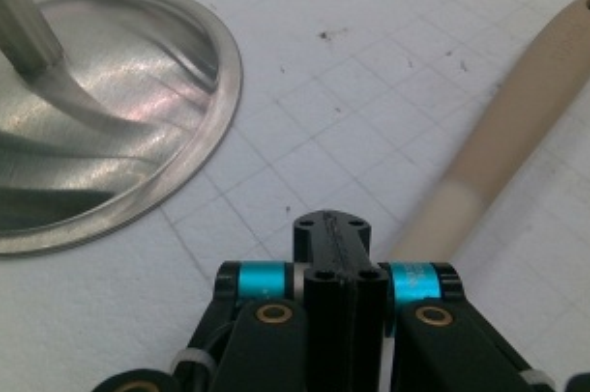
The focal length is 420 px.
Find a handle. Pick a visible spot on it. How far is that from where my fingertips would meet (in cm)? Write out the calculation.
Where the fingertips would meet: at (322, 255), depth: about 11.4 cm
Handle: at (552, 70), depth: about 14.8 cm
Forward = object depth - fingertip depth = 14.8 - 11.4 = 3.4 cm
Right of the fingertips: about 8.5 cm
Down from the fingertips: about -6.4 cm
Distance = sqrt(forward^2 + right^2 + down^2) = sqrt(3.4^2 + 8.5^2 + (-6.4)^2) = 11.2 cm
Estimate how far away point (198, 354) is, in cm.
6.4
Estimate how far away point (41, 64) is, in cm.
15.5
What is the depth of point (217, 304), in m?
0.077
